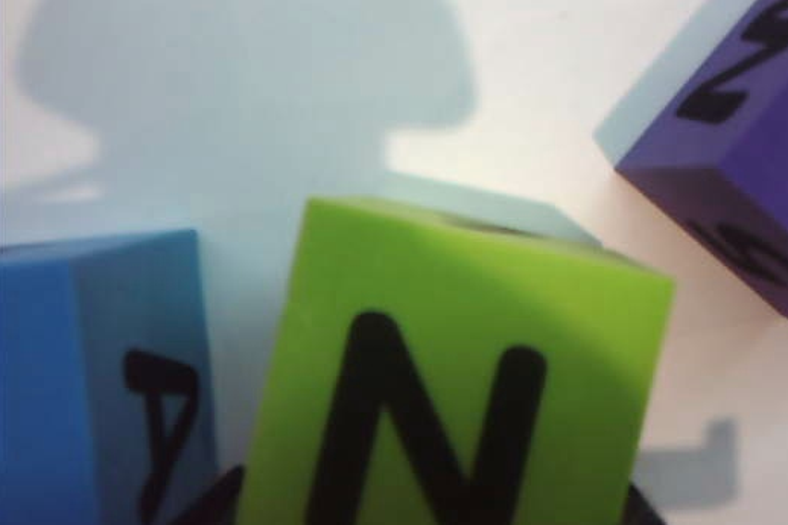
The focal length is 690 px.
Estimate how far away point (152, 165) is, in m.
0.132
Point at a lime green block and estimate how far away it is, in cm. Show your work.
Location: (460, 384)
Edges: (269, 376), (631, 458)
Apparent span = √((631 - 269)² + (458 - 376)²) = 371 px
True span ≈ 4.8 cm
Depth = focal length × true span / apparent span = 690 × 4.8 / 371 = 8.9 cm
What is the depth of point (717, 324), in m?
0.147
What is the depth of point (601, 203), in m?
0.143
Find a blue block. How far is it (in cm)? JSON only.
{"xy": [105, 434], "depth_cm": 9.1}
